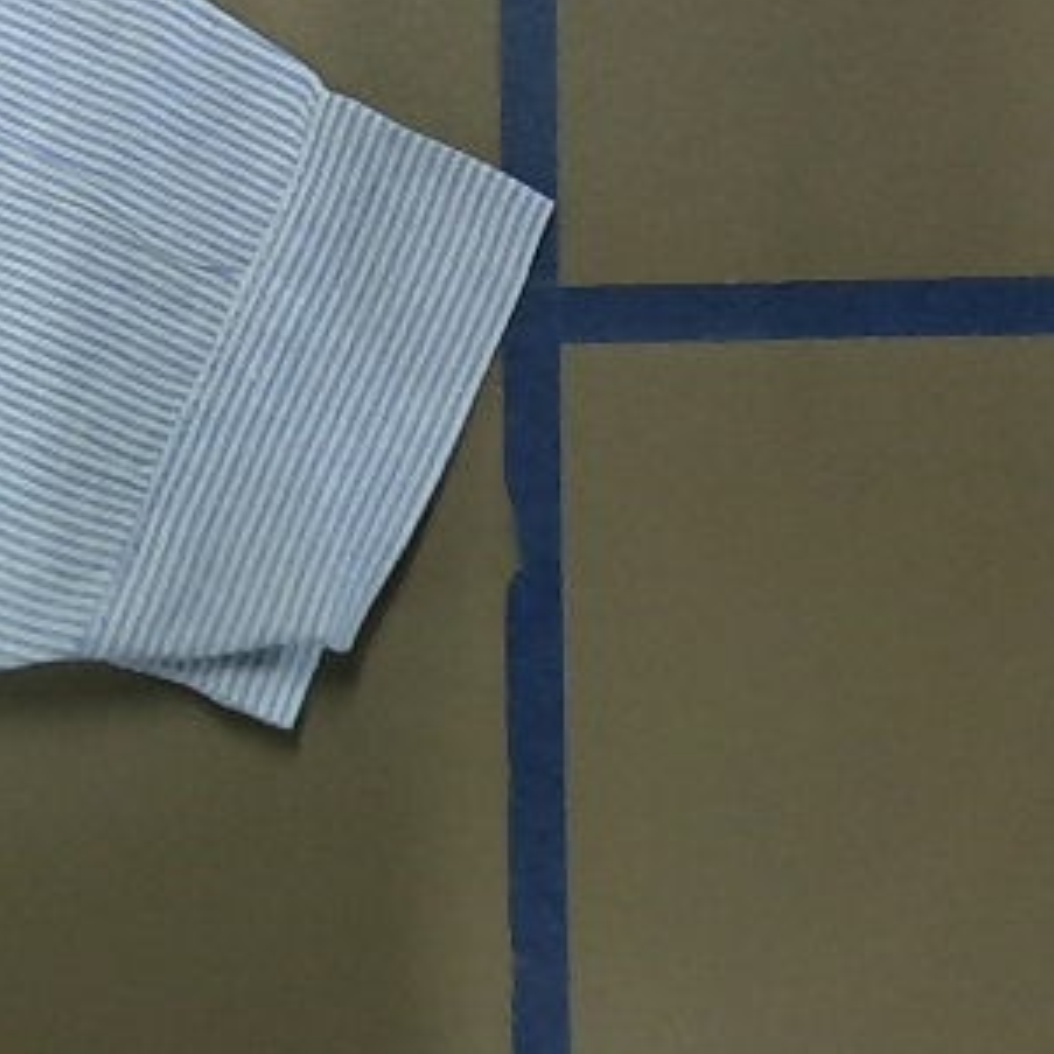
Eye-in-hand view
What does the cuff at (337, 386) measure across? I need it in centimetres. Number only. 4.4
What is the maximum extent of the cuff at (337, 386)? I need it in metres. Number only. 0.101
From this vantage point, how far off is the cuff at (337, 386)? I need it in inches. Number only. 10.8
